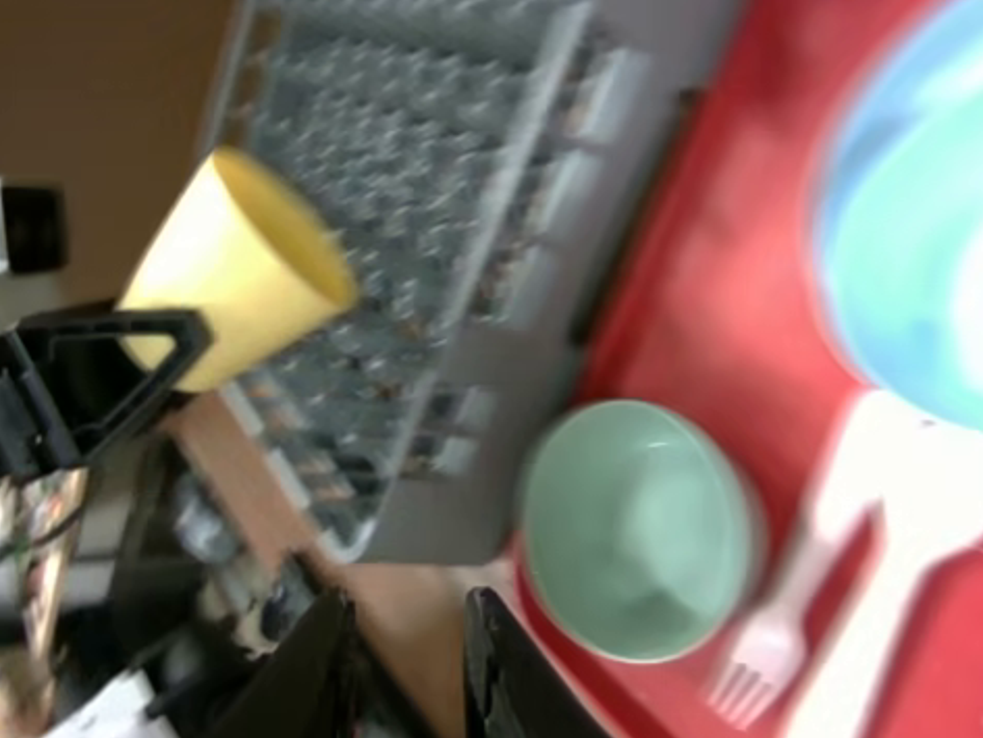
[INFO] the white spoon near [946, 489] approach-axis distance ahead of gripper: 13 cm
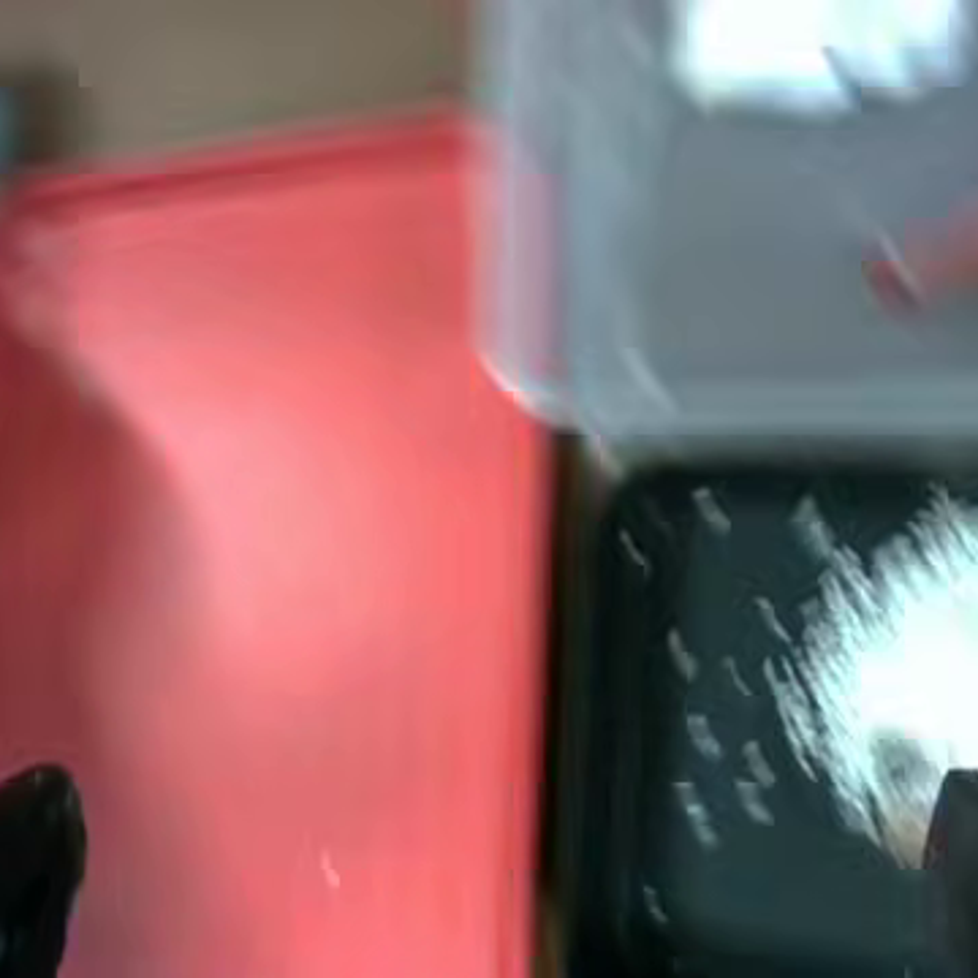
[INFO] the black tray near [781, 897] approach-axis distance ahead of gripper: 13 cm
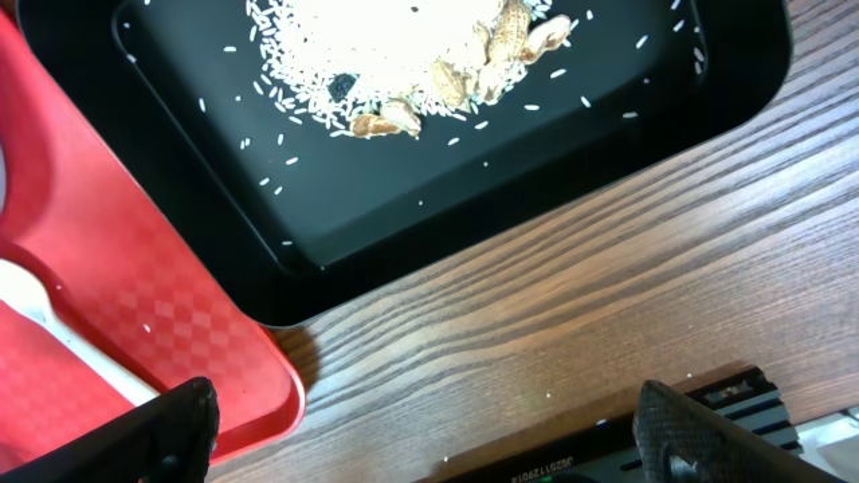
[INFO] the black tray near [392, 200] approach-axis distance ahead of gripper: 15 cm
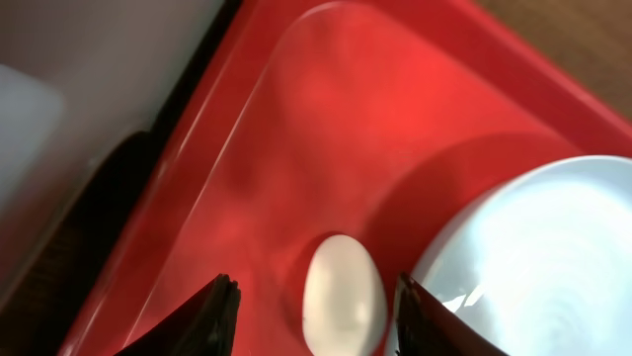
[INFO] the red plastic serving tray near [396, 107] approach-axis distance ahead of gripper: 6 cm
